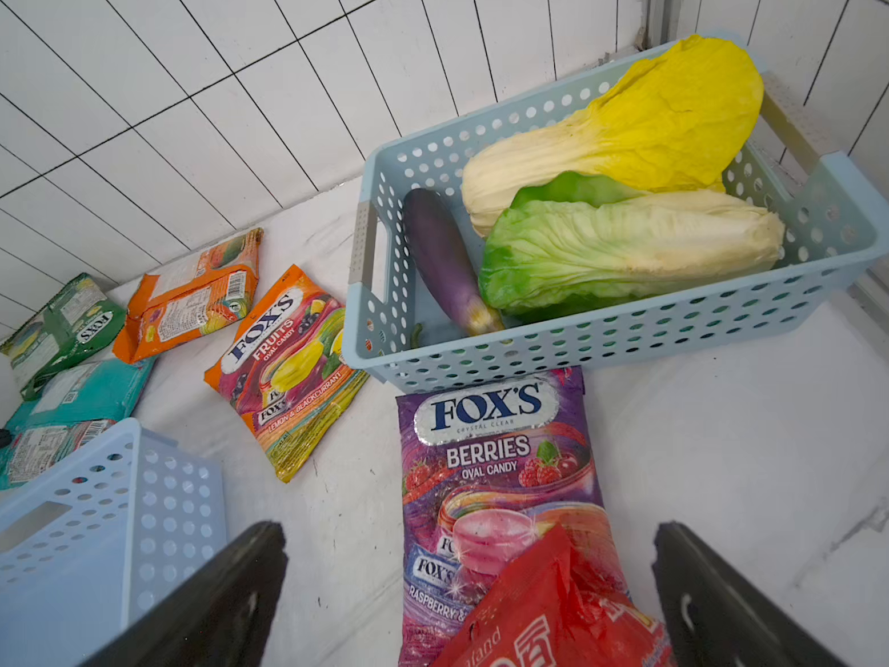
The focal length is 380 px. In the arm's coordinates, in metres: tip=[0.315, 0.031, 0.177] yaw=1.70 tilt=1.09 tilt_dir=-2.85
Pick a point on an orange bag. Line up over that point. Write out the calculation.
Orange bag: at (196, 296)
Going straight down, the gripper lands at: (536, 575)
Gap right in the picture ~ -0.354 m
Gap up in the picture ~ 0.246 m
Picture right, in the arm's axes = (cos(yaw), sin(yaw)) = (cos(1.70), sin(1.70)) = (-0.129, 0.992)
Picture up, in the arm's axes = (-sin(yaw), cos(yaw)) = (-0.992, -0.129)
Move = gap right * picture right + gap up * picture up = -0.354 * (-0.129, 0.992) + 0.246 * (-0.992, -0.129) = (-0.198, -0.383) m
New position = tip + move = (0.315, 0.031) + (-0.198, -0.383) = (0.117, -0.352) m
Length of the move = sqrt((-0.198)**2 + (-0.383)**2) = 0.431 m
Already lined up (within 0.02 m)? 0.431 >= 0.02, so no
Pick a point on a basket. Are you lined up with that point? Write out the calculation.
Basket: at (55, 572)
Going straight down, the gripper lands at: (536, 575)
Gap right in the picture ~ -0.407 m
Gap up in the picture ~ 0.005 m
Picture right, in the arm's axes = (cos(yaw), sin(yaw)) = (cos(1.70), sin(1.70)) = (-0.129, 0.992)
Picture up, in the arm's axes = (-sin(yaw), cos(yaw)) = (-0.992, -0.129)
Move = gap right * picture right + gap up * picture up = -0.407 * (-0.129, 0.992) + 0.005 * (-0.992, -0.129) = (0.048, -0.404) m
New position = tip + move = (0.315, 0.031) + (0.048, -0.404) = (0.363, -0.373) m
Length of the move = sqrt(0.048**2 + (-0.404)**2) = 0.407 m
Lined up (within 0.02 m)? 0.407 >= 0.02, so no
